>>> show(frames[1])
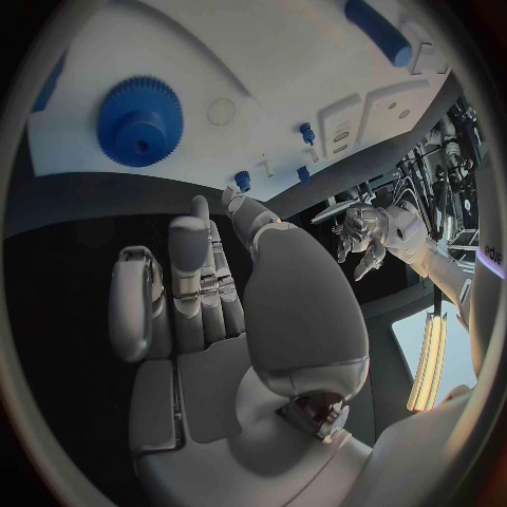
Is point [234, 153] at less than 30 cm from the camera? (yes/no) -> Yes
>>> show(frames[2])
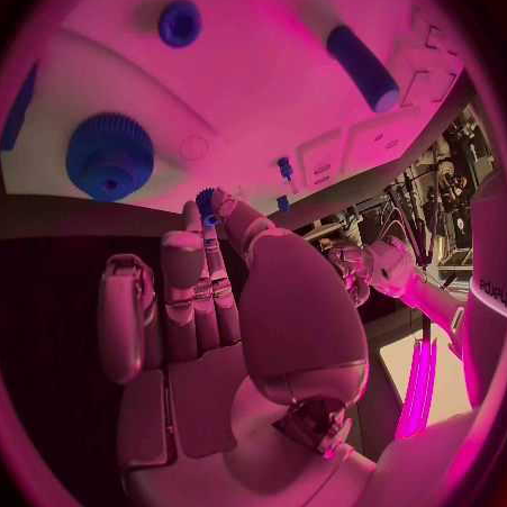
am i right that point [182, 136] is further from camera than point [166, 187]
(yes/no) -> No
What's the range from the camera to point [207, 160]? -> 12.3 cm
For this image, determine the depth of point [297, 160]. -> 16.7 cm
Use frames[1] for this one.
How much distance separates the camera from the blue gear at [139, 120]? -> 5.4 cm
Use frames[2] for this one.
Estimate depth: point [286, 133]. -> 12.2 cm
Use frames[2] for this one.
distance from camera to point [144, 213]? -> 16.6 cm
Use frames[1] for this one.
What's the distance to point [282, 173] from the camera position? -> 23.9 cm
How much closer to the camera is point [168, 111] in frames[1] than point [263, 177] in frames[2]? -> 11.7 cm
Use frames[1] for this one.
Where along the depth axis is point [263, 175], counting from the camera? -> 22.6 cm
